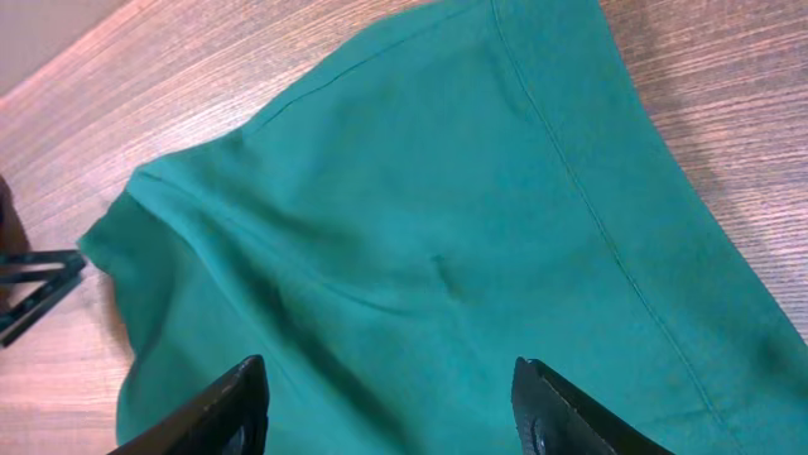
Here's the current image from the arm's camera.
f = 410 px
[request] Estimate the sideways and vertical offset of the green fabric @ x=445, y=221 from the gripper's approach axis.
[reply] 24 millimeters right / 22 millimeters down
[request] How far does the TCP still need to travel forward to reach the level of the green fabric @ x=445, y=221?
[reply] ~138 millimeters
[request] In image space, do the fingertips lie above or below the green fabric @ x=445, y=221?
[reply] below
